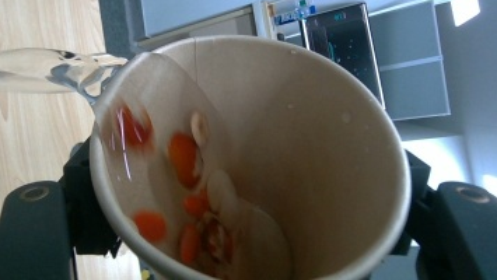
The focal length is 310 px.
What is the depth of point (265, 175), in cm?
12.9
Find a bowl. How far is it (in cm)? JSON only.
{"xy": [303, 149], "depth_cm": 10.6}
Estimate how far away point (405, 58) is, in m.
1.884
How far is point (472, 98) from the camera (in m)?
1.977
